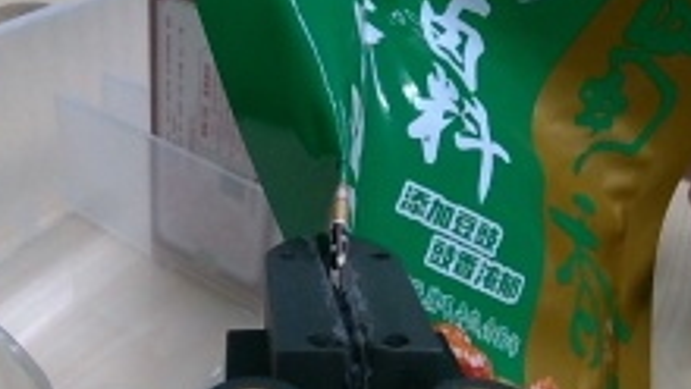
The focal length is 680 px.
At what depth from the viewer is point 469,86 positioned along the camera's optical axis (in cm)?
14.6

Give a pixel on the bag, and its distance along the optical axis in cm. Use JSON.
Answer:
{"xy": [482, 79], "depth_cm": 14.9}

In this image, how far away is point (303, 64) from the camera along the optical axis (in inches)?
4.44

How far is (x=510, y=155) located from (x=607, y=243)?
3.4 centimetres

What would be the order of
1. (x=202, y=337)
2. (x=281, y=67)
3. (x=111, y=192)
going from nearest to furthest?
(x=281, y=67), (x=202, y=337), (x=111, y=192)

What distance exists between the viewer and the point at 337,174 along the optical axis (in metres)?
0.12

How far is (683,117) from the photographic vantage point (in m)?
0.17

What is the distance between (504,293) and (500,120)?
36 millimetres

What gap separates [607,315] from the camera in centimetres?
16.4

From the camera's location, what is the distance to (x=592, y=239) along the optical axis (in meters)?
0.16

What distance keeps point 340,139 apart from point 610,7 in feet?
0.26

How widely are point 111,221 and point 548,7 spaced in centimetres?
20.8

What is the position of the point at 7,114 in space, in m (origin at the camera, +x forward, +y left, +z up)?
(0.264, 0.136, 0.033)

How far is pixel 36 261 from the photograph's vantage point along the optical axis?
0.28 m

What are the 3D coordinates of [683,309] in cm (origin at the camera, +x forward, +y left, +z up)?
(33.5, -15.7, -5.5)

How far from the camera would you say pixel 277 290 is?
8.9 cm

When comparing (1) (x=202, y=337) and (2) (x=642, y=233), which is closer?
(2) (x=642, y=233)

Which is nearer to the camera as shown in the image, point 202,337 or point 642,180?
point 642,180
